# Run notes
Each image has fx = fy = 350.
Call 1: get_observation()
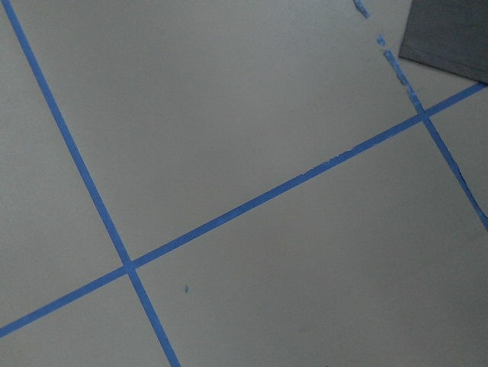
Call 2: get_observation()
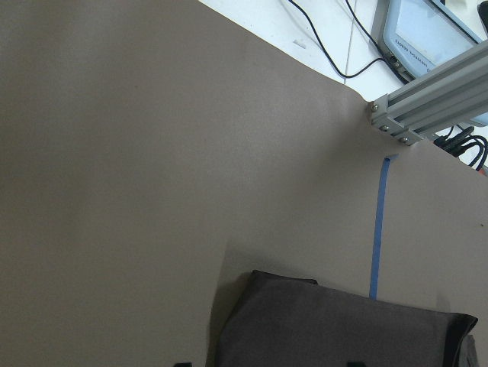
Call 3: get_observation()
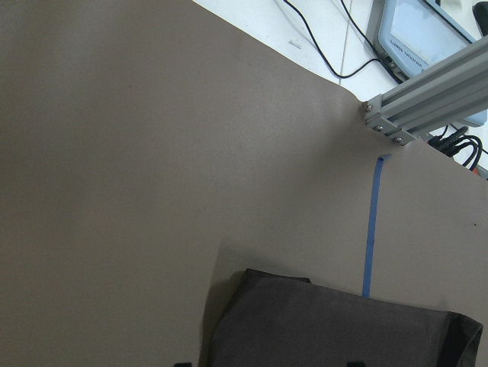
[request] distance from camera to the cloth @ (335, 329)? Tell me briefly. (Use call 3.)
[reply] The depth is 0.329 meters.
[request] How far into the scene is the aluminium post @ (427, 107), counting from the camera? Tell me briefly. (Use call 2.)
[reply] 0.367 meters.
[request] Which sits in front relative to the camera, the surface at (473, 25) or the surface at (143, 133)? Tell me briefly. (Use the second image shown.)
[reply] It's the surface at (143, 133).
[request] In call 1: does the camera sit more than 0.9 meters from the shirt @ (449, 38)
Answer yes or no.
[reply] No.
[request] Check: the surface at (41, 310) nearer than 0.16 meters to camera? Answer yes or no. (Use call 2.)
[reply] No.
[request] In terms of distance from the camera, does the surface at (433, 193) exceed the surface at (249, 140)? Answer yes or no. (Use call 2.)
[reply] Yes.
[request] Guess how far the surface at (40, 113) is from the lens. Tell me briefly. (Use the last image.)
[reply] Somewhere near 0.255 meters.
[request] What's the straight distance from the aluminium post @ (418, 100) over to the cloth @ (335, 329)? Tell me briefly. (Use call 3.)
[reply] approx 0.238 meters
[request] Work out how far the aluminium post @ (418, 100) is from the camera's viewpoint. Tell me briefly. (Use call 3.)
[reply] 0.357 meters or so.
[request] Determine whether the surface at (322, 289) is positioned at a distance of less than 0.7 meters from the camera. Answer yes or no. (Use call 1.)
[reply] Yes.
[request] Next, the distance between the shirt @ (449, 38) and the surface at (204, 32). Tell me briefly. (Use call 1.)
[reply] Estimated: 0.312 meters.
